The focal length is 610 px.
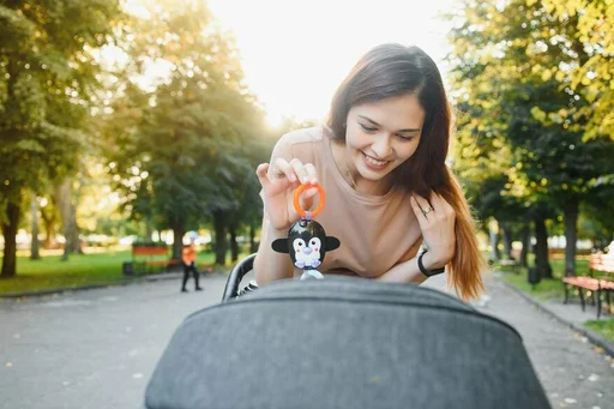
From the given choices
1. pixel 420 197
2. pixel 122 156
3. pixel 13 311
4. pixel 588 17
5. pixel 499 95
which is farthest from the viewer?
pixel 122 156

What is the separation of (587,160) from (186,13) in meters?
18.6

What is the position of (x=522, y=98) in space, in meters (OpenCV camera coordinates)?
(5.99, -2.94, 16.93)

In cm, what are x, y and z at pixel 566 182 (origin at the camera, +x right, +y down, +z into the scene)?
(743, -62, 1738)

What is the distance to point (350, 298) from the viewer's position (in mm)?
1249

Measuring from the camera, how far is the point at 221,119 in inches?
1128

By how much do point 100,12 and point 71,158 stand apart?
4.45 m

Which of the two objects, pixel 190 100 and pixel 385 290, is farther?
pixel 190 100

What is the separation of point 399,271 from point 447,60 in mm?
15806

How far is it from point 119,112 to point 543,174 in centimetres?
1868

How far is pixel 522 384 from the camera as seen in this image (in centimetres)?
121

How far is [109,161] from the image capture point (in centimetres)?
2760

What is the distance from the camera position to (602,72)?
26.2ft

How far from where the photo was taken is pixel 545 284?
20.8 meters

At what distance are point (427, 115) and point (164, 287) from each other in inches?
749

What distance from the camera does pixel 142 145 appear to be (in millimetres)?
27456

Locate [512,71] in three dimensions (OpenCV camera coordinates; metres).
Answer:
(5.36, -3.47, 15.86)

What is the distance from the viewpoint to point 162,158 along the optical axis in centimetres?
2772

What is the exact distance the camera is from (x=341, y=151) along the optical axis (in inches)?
102

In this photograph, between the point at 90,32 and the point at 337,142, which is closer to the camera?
the point at 337,142

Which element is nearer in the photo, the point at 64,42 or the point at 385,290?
the point at 385,290

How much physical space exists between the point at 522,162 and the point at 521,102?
1705mm

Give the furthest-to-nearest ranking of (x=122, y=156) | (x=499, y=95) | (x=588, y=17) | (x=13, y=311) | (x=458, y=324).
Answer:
(x=122, y=156) → (x=499, y=95) → (x=13, y=311) → (x=588, y=17) → (x=458, y=324)
